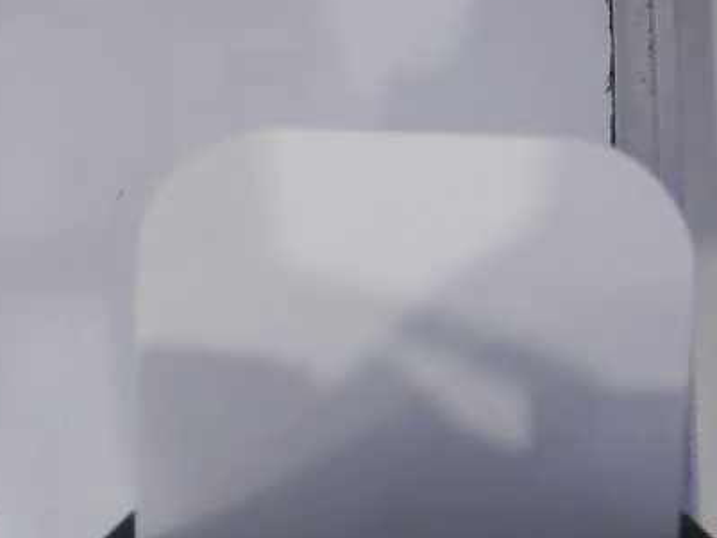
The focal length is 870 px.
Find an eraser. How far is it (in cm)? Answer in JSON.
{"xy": [412, 383], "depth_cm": 9.6}
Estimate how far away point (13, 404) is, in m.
0.265
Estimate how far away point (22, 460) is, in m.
0.263
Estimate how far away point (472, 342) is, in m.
0.096
